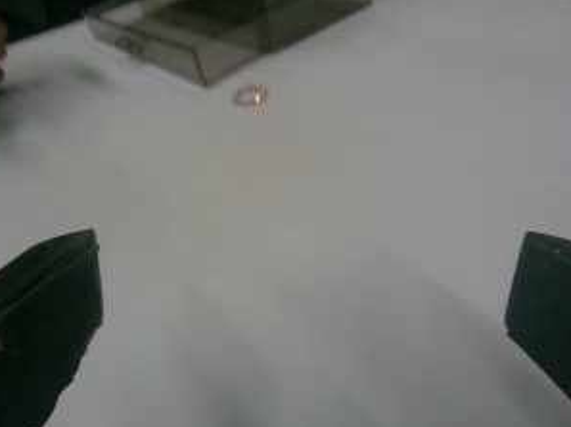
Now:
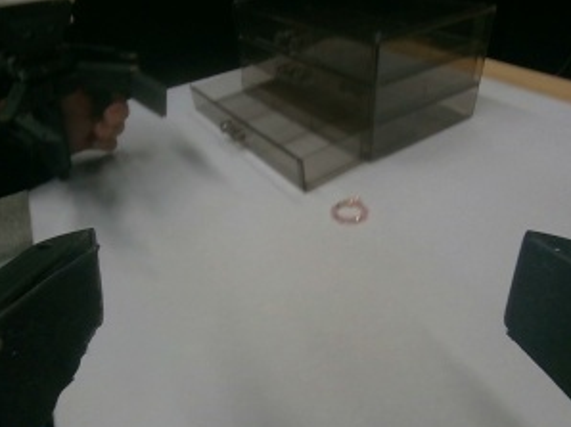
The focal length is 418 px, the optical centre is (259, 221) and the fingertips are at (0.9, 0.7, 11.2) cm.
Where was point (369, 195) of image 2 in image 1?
[271, 81]
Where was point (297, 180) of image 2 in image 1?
[198, 79]
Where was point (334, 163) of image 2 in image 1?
[234, 60]
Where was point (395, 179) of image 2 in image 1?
[297, 65]
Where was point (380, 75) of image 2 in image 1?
out of view
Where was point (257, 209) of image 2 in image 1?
[158, 110]
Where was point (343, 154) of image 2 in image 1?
[243, 50]
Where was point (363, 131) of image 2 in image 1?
[257, 20]
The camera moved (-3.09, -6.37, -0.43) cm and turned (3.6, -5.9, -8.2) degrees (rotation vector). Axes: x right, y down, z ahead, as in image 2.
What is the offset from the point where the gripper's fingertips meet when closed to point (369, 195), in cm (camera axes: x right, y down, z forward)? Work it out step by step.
Same point in image 1: (271, 81)
Lens distortion: small
Without the rotation = (271, 81) rotated by (-3.6, 5.9, 8.2) degrees = (332, 114)
Parallax in y = 114 - 195 = -81 px
Pixels from centre = 114 - 221 = -107 px
Depth = (focal length * move down - pixels from centre * move ahead) / parallax = (418 * (-6.37) - (-107) * (-0.43)) / (-81) = (-2662.66 - 46.01) / (-81) = -2708.67 / (-81) = 33.4 cm
Right of the camera = (x - centre x) * depth / focal length = (369 - 259) * 33.4 / 418 = 8.8 cm
Down from the camera = (y - centre y) * depth / focal length = (195 - 221) * 33.4 / 418 = -2.1 cm
Offset = (right, down, depth) - fingertips = (8.8, -2.1, 33.4) - (0.9, 0.7, 11.2) = (7.9, -2.8, 22.2) cm
Would the fingertips close on that exact spot? no
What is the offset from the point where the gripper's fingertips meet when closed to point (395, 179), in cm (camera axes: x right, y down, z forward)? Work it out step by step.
Same point in image 1: (297, 65)
Lens distortion: small
Without the rotation = (297, 65) rotated by (-3.6, 5.9, 8.2) degrees = (360, 102)
Parallax in y = 102 - 179 = -77 px
Pixels from centre = 102 - 221 = -119 px
Depth = (focal length * move down - pixels from centre * move ahead) / parallax = (418 * (-6.37) - (-119) * (-0.43)) / (-77) = (-2662.66 - 51.17) / (-77) = -2713.83 / (-77) = 35.2 cm
Right of the camera = (x - centre x) * depth / focal length = (395 - 259) * 35.2 / 418 = 11.5 cm
Down from the camera = (y - centre y) * depth / focal length = (179 - 221) * 35.2 / 418 = -3.5 cm
Offset = (right, down, depth) - fingertips = (11.5, -3.5, 35.2) - (0.9, 0.7, 11.2) = (10.6, -4.2, 24.0) cm
Would the fingertips close on that exact spot? no
